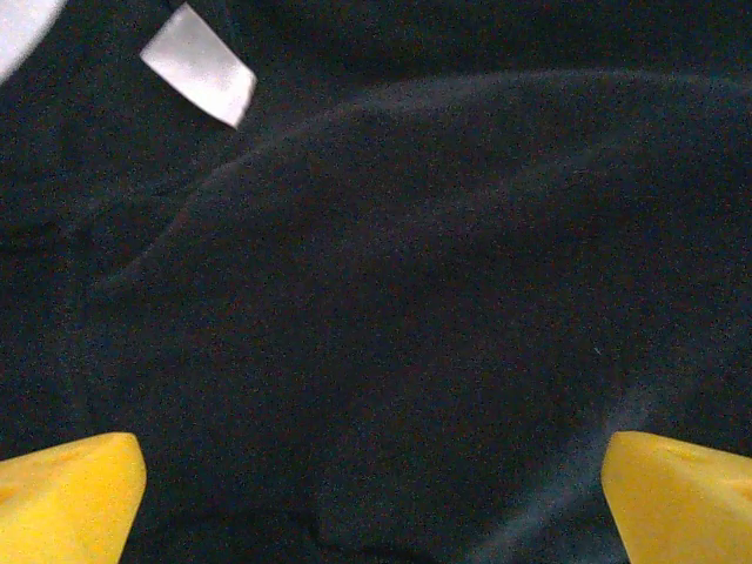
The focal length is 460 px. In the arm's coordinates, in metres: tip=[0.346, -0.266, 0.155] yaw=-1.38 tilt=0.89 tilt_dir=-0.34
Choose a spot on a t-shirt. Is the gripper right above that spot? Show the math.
T-shirt: at (371, 314)
Going straight down, the gripper lands at: (246, 441)
Gap right in the image ≈ 0.032 m
Gap up in the image ≈ 0.043 m
Image right, in the arm's axes = (cos(yaw), sin(yaw)) = (cos(-1.38), sin(-1.38)) = (0.190, -0.982)
Image up, in the arm's axes = (-sin(yaw), cos(yaw)) = (0.982, 0.190)
Move = gap right × image right + gap up × image up = 0.032 × (0.190, -0.982) + 0.043 × (0.982, 0.190) = (0.048, -0.023) m
Goal = tip + move = (0.346, -0.266) + (0.048, -0.023) = (0.394, -0.289) m
Distance to move = √(0.048² + (-0.023)²) = 0.053 m
Lined up (within 0.02 m)? 0.053 ≥ 0.02, so no
